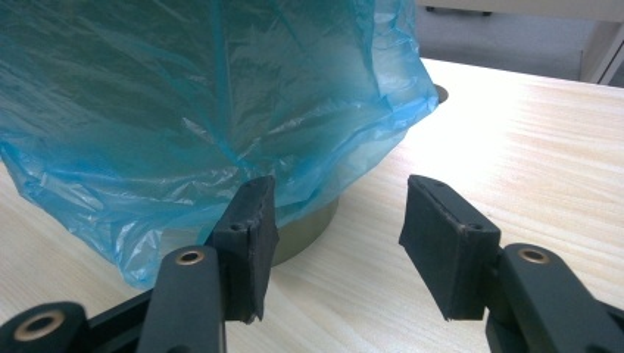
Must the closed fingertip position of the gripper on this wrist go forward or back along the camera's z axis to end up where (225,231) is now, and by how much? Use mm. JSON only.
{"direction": "back", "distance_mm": 41}

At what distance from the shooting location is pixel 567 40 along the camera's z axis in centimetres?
172.1

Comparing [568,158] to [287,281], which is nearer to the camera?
[287,281]

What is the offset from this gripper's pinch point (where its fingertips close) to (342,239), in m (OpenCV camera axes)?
(0.014, 0.039, 0.124)

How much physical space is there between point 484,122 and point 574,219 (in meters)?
0.122

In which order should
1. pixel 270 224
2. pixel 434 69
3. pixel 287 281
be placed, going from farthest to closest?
pixel 434 69 > pixel 287 281 > pixel 270 224

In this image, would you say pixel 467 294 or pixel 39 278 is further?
pixel 39 278

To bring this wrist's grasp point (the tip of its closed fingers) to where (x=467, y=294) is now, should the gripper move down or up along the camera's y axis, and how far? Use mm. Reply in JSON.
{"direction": "down", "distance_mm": 21}

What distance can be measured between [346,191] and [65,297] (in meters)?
0.220

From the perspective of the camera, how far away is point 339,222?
0.246 m

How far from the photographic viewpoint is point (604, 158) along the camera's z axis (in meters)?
0.267

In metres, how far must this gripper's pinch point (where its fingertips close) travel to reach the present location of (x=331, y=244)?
0.128

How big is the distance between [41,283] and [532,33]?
7.698 ft

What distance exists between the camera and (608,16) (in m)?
1.146

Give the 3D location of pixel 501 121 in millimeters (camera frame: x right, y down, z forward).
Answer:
(187, -54, 313)

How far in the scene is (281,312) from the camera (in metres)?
0.202

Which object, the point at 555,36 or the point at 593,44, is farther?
the point at 555,36

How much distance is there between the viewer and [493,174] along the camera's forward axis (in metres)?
0.266

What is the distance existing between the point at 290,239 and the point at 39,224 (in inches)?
9.02

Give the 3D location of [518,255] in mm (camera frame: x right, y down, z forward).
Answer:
(43, 16, 66)

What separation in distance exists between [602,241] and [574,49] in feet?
6.500

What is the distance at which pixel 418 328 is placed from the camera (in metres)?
0.188

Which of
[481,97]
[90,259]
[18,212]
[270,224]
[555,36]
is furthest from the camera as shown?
[555,36]

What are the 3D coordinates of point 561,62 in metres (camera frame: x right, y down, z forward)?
(1.239, -0.566, 1.573)

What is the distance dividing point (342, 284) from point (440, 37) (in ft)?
6.661

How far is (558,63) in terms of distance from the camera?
1.569m

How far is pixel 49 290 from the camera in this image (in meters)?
0.229
